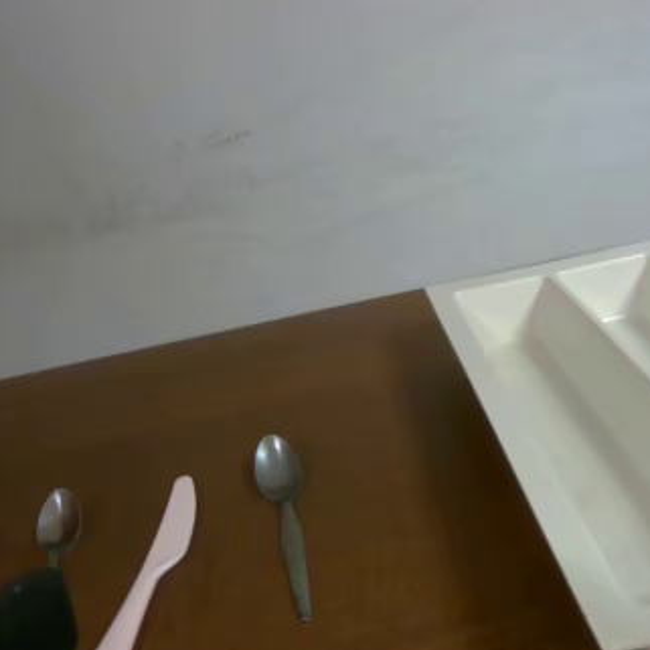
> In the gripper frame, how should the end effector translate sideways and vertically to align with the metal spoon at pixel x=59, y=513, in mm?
left by 201, down by 185
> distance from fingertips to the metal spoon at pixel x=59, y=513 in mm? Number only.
369
